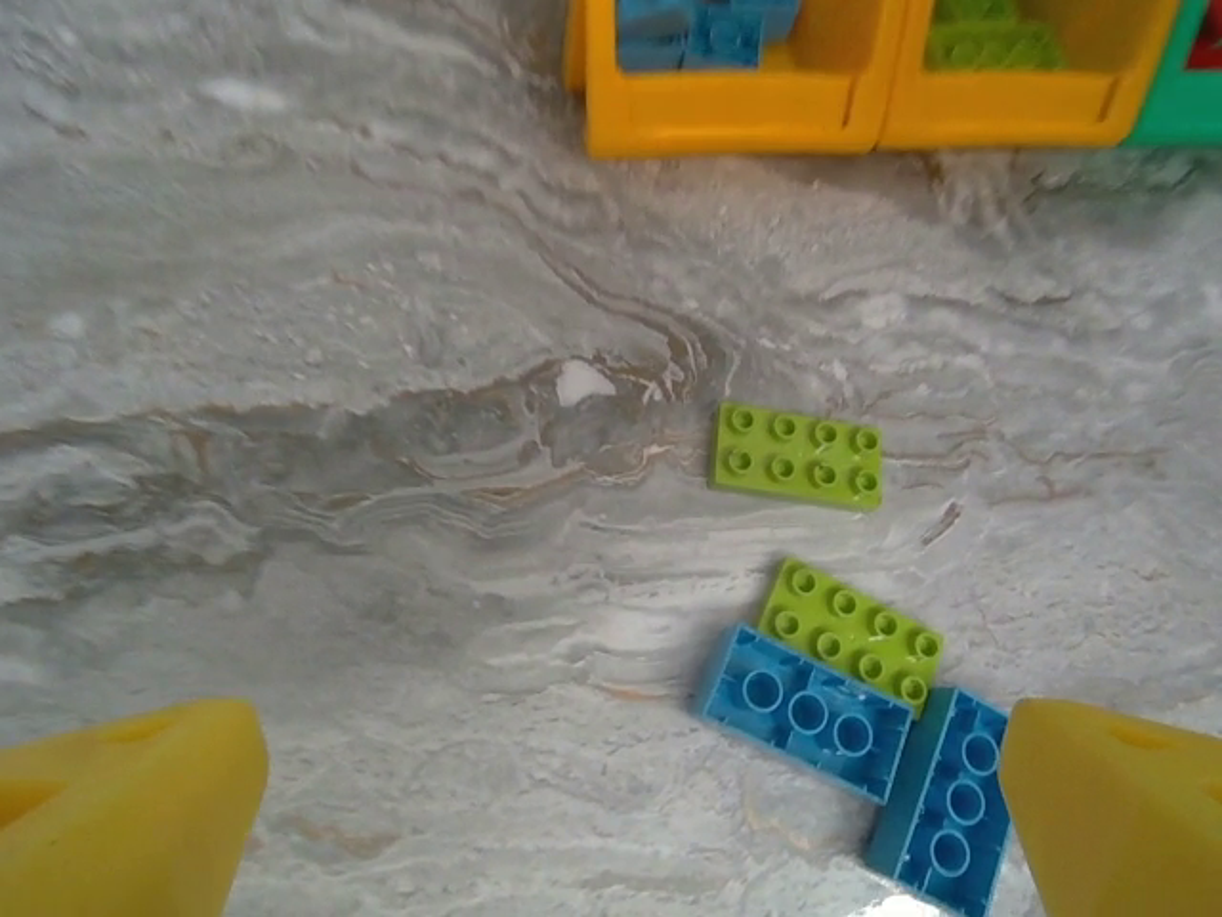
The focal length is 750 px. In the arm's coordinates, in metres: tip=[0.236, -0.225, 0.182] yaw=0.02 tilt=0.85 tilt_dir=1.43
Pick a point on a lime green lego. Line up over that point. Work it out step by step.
Lime green lego: pixel (965, 46)
Going straight down, the gripper lands at: (543, 756)
Gap right in the picture ~ 0.172 m
Gap up in the picture ~ 0.292 m
Picture right, in the arm's axes = (cos(yaw), sin(yaw)) = (cos(0.02), sin(0.02)) = (1.000, 0.020)
Picture up, in the arm's axes = (-sin(yaw), cos(yaw)) = (-0.020, 1.000)
Move = gap right * picture right + gap up * picture up = 0.172 * (1.000, 0.020) + 0.292 * (-0.020, 1.000) = (0.166, 0.295) m
Goal = tip + move = (0.236, -0.225) + (0.166, 0.295) = (0.402, 0.070) m
Distance to move = sqrt(0.166**2 + 0.295**2) = 0.338 m
Already lined up (within 0.02 m)? 0.338 >= 0.02, so no
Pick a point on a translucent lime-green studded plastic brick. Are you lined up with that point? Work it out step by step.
Translucent lime-green studded plastic brick: pixel (821, 616)
Going straight down, the gripper lands at: (543, 756)
Gap right in the picture ~ 0.093 m
Gap up in the picture ~ 0.045 m
Picture right, in the arm's axes = (cos(yaw), sin(yaw)) = (cos(0.02), sin(0.02)) = (1.000, 0.020)
Picture up, in the arm's axes = (-sin(yaw), cos(yaw)) = (-0.020, 1.000)
Move = gap right * picture right + gap up * picture up = 0.093 * (1.000, 0.020) + 0.045 * (-0.020, 1.000) = (0.092, 0.047) m
Goal = tip + move = (0.236, -0.225) + (0.092, 0.047) = (0.328, -0.178) m
Distance to move = sqrt(0.092**2 + 0.047**2) = 0.103 m
Lined up (within 0.02 m)? 0.103 >= 0.02, so no
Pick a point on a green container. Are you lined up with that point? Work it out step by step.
Green container: pixel (1180, 113)
Going straight down, the gripper lands at: (543, 756)
Gap right in the picture ~ 0.264 m
Gap up in the picture ~ 0.261 m
Picture right, in the arm's axes = (cos(yaw), sin(yaw)) = (cos(0.02), sin(0.02)) = (1.000, 0.020)
Picture up, in the arm's axes = (-sin(yaw), cos(yaw)) = (-0.020, 1.000)
Move = gap right * picture right + gap up * picture up = 0.264 * (1.000, 0.020) + 0.261 * (-0.020, 1.000) = (0.259, 0.266) m
Goal = tip + move = (0.236, -0.225) + (0.259, 0.266) = (0.495, 0.041) m
Distance to move = sqrt(0.259**2 + 0.266**2) = 0.371 m
Lined up (within 0.02 m)? 0.371 >= 0.02, so no
